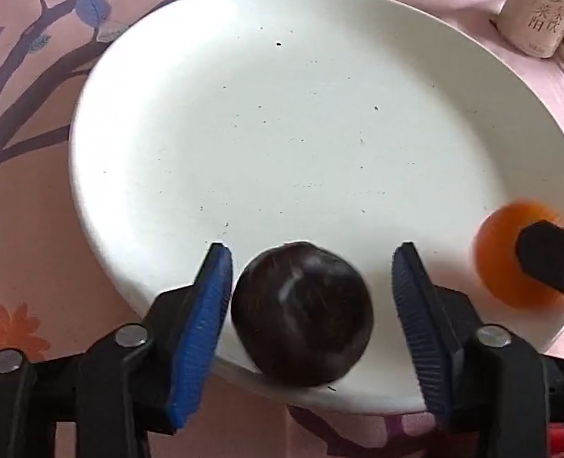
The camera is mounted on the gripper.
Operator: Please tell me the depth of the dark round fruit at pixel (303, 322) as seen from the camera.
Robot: 10.1 centimetres
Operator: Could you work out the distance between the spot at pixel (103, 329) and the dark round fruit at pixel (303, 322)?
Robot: 9.3 centimetres
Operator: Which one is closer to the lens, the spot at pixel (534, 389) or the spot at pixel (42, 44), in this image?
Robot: The spot at pixel (534, 389)
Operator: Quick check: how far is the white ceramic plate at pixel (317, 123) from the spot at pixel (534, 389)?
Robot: 18.5 centimetres
